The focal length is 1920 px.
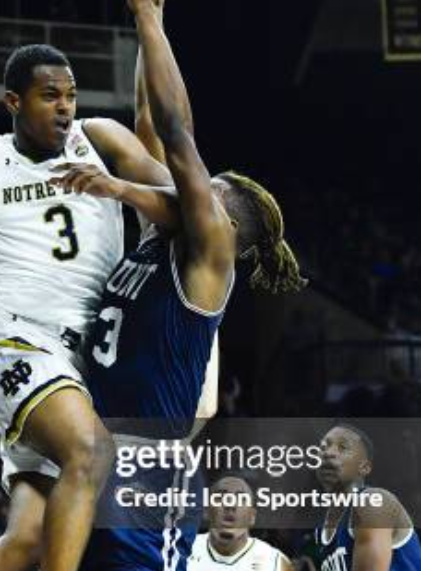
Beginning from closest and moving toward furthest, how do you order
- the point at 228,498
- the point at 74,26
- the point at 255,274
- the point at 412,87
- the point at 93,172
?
1. the point at 93,172
2. the point at 255,274
3. the point at 228,498
4. the point at 74,26
5. the point at 412,87

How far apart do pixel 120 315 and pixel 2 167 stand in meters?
0.58

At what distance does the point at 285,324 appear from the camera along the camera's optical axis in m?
24.9

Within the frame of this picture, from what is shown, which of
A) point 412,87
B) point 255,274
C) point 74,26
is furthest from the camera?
point 412,87

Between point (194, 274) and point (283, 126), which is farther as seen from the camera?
point (283, 126)

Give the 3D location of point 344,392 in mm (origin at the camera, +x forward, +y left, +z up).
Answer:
(21993, -1528, -1224)

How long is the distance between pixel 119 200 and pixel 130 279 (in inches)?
12.6

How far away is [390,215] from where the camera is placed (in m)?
26.9

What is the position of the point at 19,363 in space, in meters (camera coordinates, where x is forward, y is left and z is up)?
(5.48, 0.55, -0.22)

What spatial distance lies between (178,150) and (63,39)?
18.3 metres

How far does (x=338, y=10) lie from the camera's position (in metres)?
26.2

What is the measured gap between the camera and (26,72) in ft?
18.2

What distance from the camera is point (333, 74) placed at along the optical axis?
27.0 meters

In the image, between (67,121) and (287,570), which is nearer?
(67,121)

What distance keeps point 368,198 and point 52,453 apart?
21841 millimetres

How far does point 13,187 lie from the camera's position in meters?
5.69

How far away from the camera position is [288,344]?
23.8 metres

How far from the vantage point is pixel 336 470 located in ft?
24.7

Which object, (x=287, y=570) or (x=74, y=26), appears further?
(x=74, y=26)

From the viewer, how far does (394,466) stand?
20633mm

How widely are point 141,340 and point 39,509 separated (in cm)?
57

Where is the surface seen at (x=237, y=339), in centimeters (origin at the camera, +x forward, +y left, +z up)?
(2531, -35, -71)

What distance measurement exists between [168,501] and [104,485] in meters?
0.34
